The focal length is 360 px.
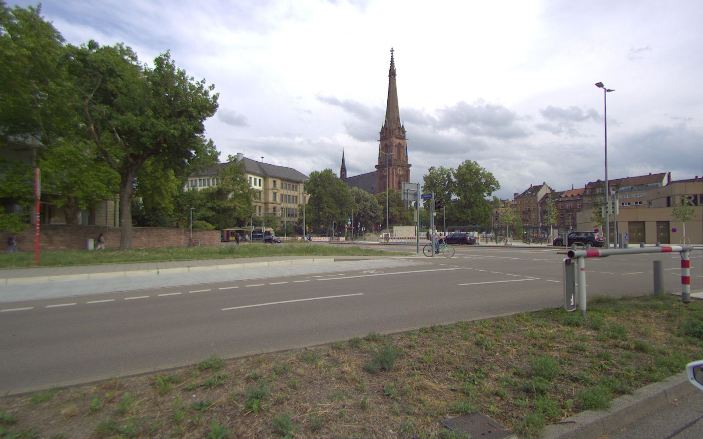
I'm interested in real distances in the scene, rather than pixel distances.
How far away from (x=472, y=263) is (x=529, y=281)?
4.79 meters

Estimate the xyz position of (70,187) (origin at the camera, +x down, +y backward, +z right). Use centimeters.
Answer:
(-269, -2905, -2290)

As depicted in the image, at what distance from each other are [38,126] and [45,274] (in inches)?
1259

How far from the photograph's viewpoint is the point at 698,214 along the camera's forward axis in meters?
45.0

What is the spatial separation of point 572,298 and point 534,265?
936cm

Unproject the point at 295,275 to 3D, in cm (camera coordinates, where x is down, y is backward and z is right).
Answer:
(165, -1157, -188)

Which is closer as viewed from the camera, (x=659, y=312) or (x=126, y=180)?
(x=659, y=312)

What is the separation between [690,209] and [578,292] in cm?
5563

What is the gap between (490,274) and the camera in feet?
36.2

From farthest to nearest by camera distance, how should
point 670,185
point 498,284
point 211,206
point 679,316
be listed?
point 211,206
point 670,185
point 498,284
point 679,316

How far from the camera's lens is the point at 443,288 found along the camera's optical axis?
27.9ft

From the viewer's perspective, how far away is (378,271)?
12183mm

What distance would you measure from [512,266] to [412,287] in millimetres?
6786

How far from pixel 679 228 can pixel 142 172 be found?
56.6 meters

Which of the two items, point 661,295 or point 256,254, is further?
point 256,254

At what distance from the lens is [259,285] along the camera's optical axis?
953cm

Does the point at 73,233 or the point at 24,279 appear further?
the point at 73,233

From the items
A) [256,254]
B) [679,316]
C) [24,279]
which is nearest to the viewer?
[679,316]

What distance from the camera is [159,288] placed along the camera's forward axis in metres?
9.78

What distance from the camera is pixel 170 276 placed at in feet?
39.7

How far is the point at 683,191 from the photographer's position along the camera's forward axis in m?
45.7

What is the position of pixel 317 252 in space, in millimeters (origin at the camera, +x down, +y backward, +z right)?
(1560, -18989, -1937)

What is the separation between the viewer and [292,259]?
50.6ft
